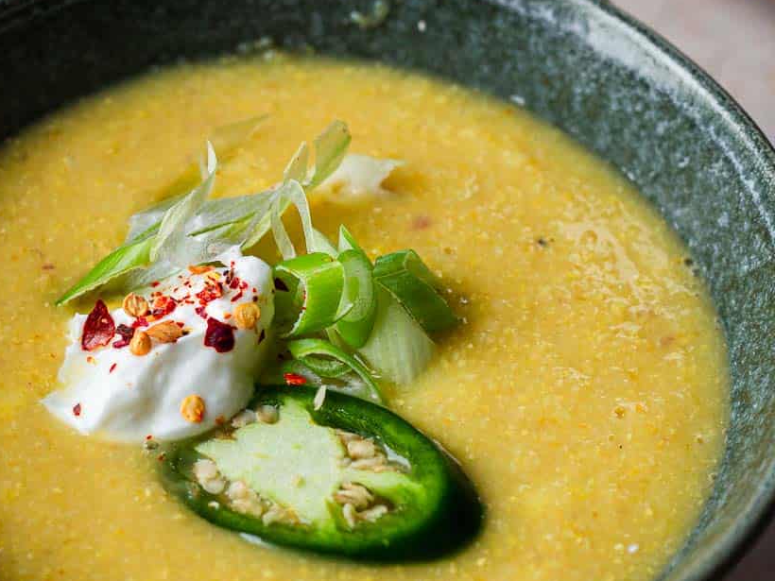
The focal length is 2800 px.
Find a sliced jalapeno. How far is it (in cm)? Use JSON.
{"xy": [328, 479], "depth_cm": 42.1}
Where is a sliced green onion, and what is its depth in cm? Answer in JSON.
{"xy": [217, 218], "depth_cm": 45.1}
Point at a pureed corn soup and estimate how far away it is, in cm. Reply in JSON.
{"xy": [321, 320], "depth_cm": 43.6}
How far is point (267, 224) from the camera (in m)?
0.45
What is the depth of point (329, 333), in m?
0.43
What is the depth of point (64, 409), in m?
0.44
